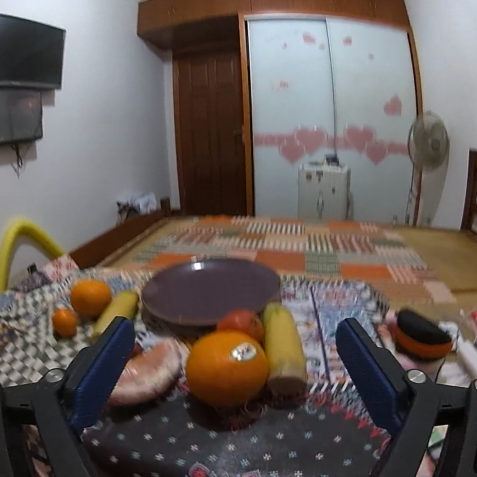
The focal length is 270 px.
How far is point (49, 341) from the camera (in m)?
0.256
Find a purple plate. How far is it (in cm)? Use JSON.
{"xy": [190, 294], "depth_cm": 37.1}
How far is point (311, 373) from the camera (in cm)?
22.9
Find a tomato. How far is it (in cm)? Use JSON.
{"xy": [244, 321], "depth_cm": 24.5}
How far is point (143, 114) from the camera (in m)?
2.218
